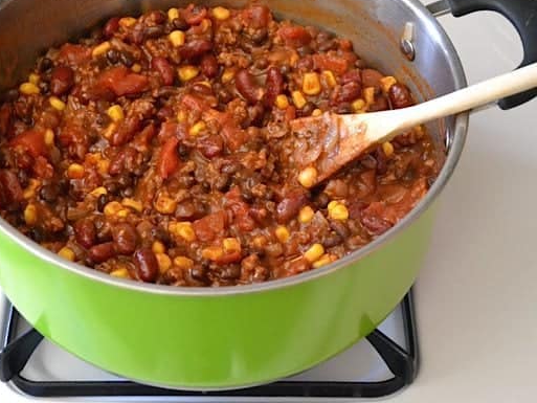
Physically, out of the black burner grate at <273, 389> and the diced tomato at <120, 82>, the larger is the black burner grate.
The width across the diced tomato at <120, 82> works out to 1.7 cm.
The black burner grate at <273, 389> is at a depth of 70.1 cm.
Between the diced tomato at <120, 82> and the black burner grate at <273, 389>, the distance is 21.2 cm.
